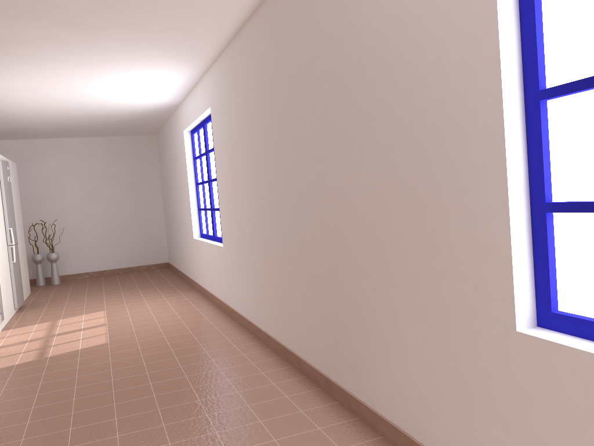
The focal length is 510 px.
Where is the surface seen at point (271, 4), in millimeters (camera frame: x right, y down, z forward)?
(-167, -1410, 3329)

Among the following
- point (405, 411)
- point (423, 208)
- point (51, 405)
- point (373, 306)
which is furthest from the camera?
point (51, 405)

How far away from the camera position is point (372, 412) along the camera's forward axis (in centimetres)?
254

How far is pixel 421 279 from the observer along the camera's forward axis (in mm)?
2058

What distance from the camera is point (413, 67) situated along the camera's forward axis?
1970mm

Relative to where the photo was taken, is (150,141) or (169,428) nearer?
(169,428)

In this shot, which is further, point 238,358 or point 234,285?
point 234,285

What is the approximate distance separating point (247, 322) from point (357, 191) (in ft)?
8.17

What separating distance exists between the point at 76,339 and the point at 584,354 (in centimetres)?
454

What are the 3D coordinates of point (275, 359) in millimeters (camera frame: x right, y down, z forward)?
(-159, 996, 3767)

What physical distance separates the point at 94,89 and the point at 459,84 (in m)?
4.81

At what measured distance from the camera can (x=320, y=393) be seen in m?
3.06

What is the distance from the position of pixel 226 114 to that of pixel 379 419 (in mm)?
3090

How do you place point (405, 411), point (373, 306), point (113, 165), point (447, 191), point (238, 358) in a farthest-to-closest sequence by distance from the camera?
point (113, 165) > point (238, 358) > point (373, 306) > point (405, 411) > point (447, 191)

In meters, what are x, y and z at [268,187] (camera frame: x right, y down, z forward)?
(-0.21, -0.26, 3.75)

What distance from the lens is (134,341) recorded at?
15.0ft

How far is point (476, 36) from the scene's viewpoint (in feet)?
5.39

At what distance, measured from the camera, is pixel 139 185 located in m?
9.51

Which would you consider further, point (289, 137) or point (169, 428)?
point (289, 137)

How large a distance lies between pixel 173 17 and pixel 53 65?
1582mm

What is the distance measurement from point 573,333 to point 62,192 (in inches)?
356

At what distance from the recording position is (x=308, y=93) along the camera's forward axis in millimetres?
2917

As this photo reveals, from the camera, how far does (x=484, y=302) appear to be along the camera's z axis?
173 cm
